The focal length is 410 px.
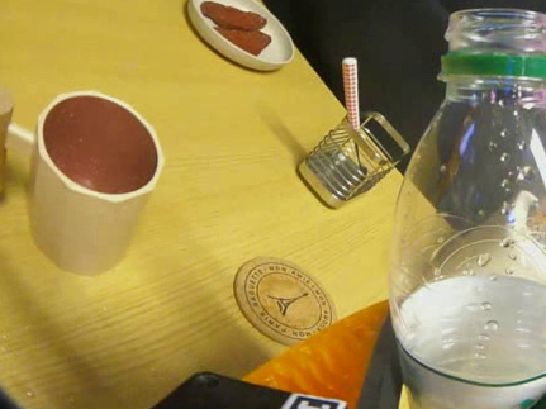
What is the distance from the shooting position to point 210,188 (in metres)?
0.416

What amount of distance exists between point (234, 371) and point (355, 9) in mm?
712

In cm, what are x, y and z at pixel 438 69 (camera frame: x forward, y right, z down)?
(62.7, 27.2, -26.5)

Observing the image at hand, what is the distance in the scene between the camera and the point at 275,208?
0.428 m

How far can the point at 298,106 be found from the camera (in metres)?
0.604

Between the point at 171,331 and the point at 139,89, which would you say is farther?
the point at 139,89

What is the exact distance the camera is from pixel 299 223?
425 mm

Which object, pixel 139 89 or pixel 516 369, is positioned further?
pixel 139 89

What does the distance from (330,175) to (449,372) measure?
0.366 m

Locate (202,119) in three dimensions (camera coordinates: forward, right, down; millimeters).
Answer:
(492, -91, -107)

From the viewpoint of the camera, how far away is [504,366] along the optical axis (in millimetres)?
90

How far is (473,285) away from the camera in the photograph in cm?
9.3

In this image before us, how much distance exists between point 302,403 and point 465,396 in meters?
0.048

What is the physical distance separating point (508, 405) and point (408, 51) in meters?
0.696

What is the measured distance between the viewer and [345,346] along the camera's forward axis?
12.1cm

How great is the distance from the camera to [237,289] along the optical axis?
0.332 metres

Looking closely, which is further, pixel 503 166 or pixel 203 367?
pixel 203 367
